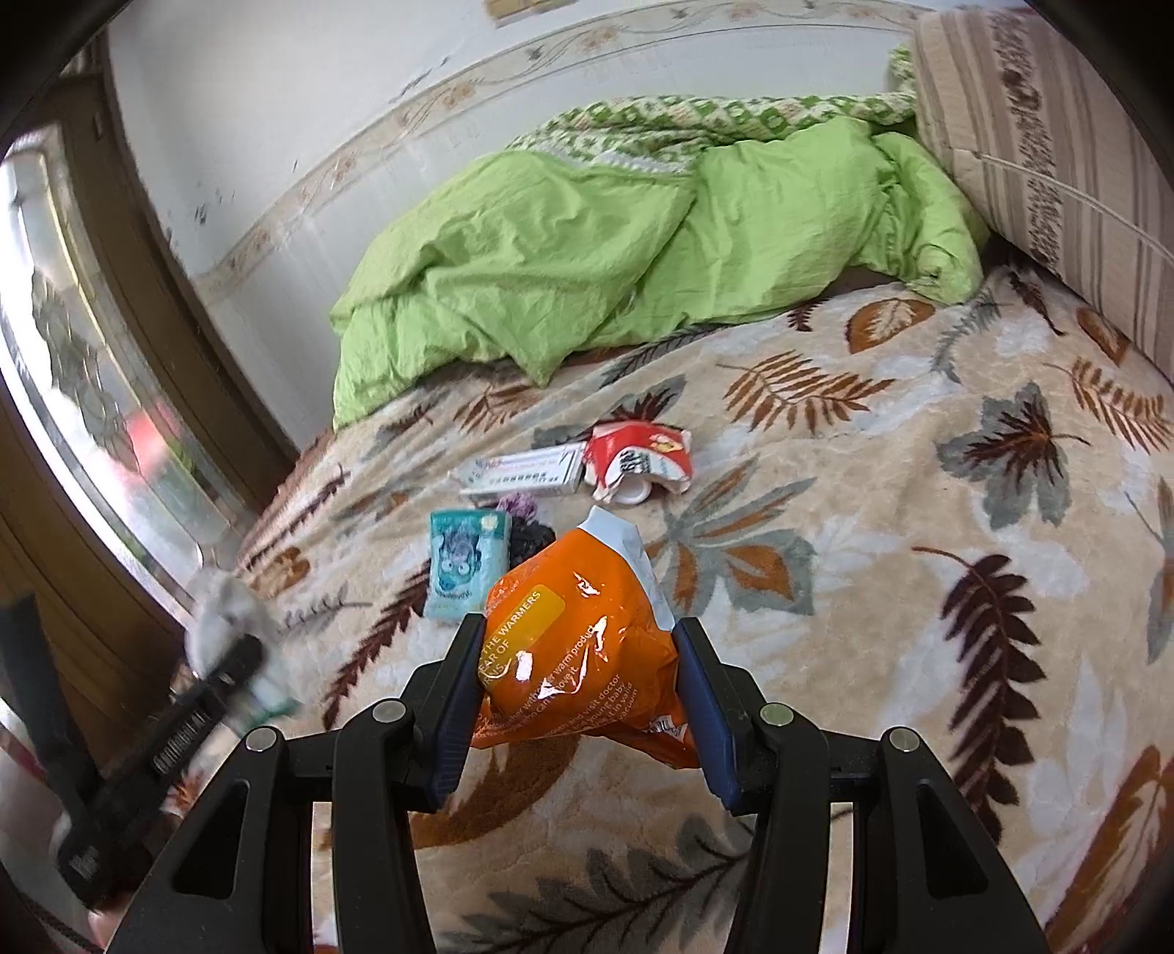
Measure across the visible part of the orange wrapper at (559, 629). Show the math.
Real span: about 4.9 cm
Endpoints: (487, 622), (672, 641)
Span in pixels = sqrt((672 - 487)^2 + (641 - 622)^2) = 186 px
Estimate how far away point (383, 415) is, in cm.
68.7
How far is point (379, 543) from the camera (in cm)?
40.7
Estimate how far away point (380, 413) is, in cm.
69.7
